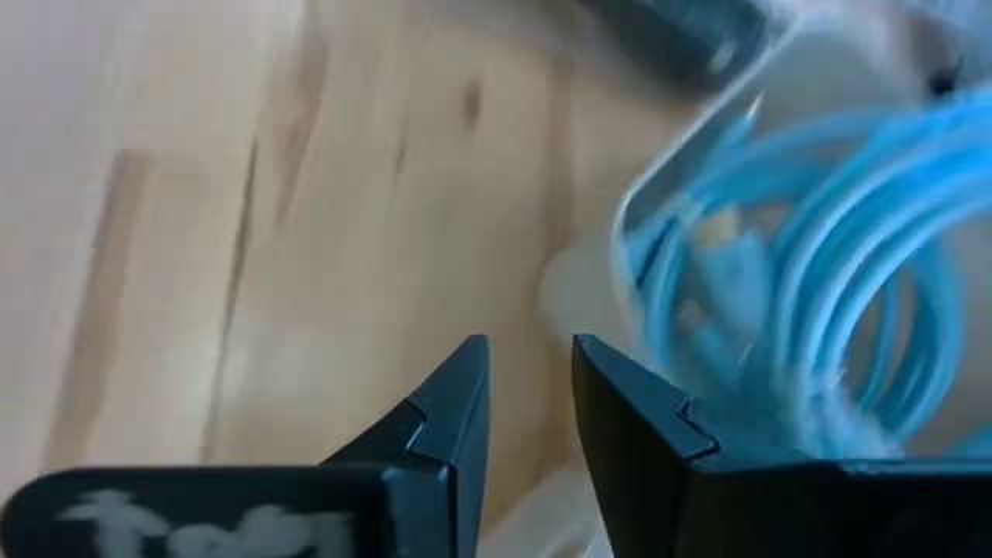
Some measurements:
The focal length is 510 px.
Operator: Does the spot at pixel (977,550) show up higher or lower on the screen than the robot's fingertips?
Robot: lower
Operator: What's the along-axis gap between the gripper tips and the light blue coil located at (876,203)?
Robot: ~5.3 cm
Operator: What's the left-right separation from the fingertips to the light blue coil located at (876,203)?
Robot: 10.4 cm to the right
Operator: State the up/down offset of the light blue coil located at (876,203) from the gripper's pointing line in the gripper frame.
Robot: 2.4 cm up
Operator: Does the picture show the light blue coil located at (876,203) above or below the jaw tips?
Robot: above
